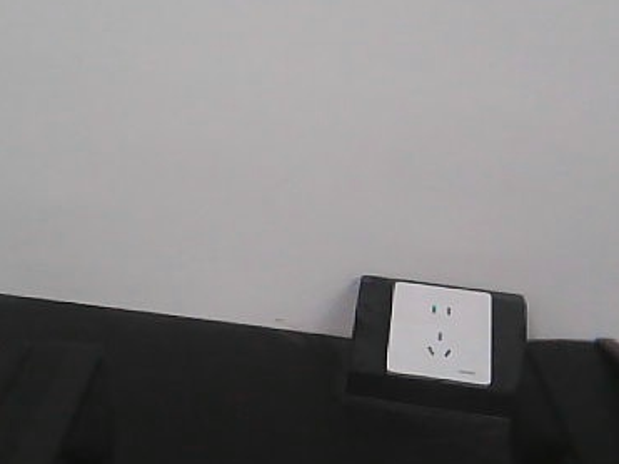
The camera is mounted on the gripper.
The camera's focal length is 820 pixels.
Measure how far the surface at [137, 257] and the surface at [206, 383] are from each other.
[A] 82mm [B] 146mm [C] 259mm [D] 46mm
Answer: B
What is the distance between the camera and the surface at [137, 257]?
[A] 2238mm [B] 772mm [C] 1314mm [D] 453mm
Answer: B
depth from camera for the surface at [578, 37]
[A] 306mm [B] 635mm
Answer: B
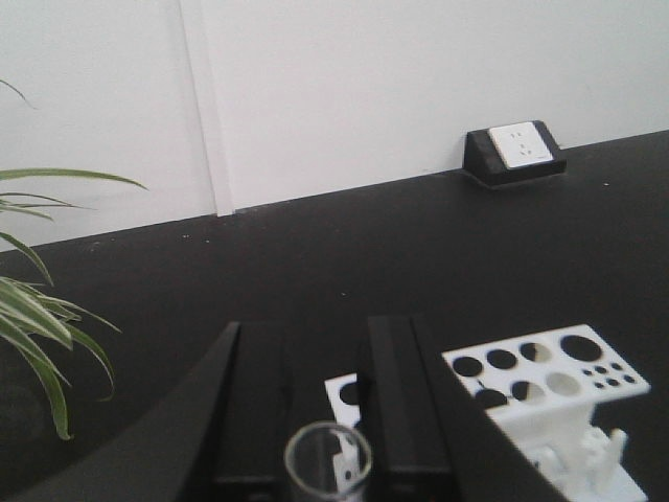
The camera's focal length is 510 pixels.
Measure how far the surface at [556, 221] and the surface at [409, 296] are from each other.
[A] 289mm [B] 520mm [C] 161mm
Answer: A
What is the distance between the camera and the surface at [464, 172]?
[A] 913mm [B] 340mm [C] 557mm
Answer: A
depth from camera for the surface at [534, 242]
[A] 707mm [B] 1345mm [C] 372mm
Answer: A
